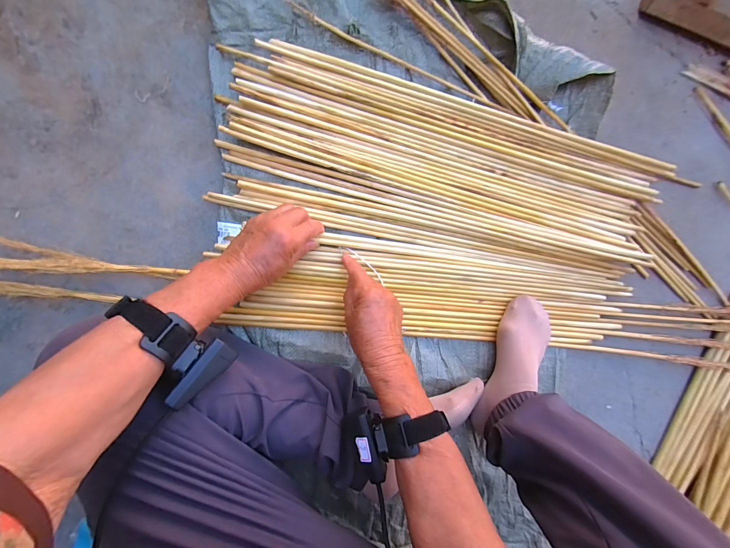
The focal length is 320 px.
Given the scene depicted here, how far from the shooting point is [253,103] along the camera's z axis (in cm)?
38.7

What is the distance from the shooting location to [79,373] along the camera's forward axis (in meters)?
0.217

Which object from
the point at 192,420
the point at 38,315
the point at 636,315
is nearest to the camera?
the point at 192,420

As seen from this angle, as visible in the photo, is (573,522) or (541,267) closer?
(573,522)

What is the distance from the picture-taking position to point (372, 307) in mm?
342

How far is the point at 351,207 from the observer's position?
0.415 meters

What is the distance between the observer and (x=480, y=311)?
45.5 centimetres

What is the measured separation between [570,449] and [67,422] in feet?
1.353

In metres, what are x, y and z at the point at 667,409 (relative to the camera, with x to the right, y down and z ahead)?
(0.486, 0.218, 0.512)

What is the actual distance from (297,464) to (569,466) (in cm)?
32.1

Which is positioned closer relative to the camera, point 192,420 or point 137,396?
point 137,396

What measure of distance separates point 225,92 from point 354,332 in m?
0.340

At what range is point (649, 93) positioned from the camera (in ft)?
1.597

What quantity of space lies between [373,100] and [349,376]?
357 mm

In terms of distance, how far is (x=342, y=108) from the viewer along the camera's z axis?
40.6cm

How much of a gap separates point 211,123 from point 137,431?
350 mm

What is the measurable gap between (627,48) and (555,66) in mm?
175

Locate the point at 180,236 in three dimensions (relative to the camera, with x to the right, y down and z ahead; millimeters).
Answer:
(-234, -48, 402)

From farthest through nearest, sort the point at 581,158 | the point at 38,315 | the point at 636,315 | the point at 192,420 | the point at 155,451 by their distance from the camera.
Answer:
1. the point at 636,315
2. the point at 581,158
3. the point at 38,315
4. the point at 192,420
5. the point at 155,451

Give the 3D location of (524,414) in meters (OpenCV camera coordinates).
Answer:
(0.179, 0.157, 0.357)

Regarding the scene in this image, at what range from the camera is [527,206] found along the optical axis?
1.446ft

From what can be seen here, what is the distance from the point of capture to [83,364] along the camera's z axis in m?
0.221

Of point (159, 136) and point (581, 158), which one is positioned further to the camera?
point (581, 158)
